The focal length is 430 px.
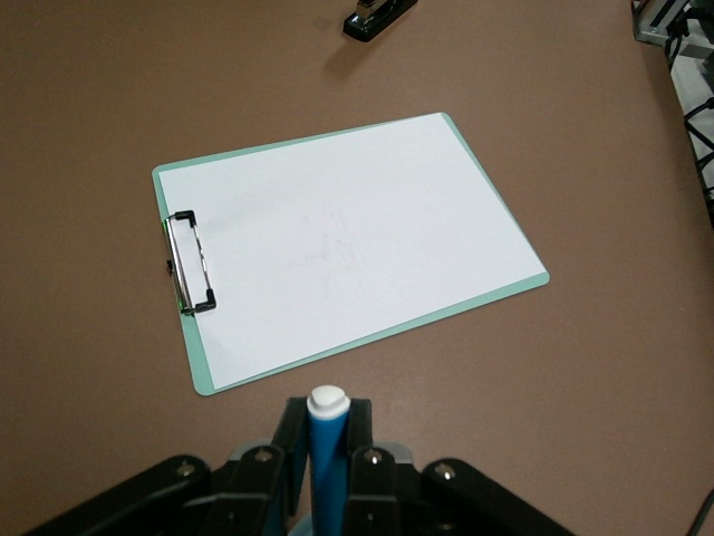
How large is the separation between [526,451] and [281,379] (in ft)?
0.610

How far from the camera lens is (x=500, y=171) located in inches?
17.56

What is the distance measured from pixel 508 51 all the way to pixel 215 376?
522mm

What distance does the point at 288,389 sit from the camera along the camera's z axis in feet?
1.033

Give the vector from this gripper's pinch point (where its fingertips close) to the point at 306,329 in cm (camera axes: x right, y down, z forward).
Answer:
(-3.1, -1.3, 17.3)

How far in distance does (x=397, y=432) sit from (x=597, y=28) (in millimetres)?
628

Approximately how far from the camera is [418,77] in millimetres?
504

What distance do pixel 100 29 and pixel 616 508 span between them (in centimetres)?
67.2

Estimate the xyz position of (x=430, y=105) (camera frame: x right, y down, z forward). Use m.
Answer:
(0.079, -0.184, 0.483)

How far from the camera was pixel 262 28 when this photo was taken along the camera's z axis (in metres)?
0.517

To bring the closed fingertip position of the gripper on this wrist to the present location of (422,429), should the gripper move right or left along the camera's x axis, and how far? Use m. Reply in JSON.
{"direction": "right", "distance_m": 0.056}

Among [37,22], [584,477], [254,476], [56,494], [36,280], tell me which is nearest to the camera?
[254,476]

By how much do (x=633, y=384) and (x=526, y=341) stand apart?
9.2 cm

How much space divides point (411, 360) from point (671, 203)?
1.126 feet

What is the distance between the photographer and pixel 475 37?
55.8 centimetres

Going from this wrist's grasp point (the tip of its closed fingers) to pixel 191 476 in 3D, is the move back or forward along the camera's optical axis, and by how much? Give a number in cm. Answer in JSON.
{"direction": "back", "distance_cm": 5.6}

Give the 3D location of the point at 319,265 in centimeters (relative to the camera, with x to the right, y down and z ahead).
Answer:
(-3.4, -0.4, 36.6)

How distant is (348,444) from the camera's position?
12.8 centimetres

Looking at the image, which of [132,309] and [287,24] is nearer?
[132,309]

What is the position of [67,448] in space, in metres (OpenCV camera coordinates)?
(-0.191, 0.117, 0.280)

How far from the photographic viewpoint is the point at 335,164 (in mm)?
423

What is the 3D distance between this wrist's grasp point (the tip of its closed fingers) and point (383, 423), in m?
0.158

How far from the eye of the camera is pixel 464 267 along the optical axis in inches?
15.02

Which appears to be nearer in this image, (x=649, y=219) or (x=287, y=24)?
(x=649, y=219)

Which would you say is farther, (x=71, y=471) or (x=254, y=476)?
(x=71, y=471)

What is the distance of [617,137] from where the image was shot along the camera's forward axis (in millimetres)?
495

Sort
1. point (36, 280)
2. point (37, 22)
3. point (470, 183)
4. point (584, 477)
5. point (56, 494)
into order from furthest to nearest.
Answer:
point (37, 22) → point (470, 183) → point (36, 280) → point (584, 477) → point (56, 494)
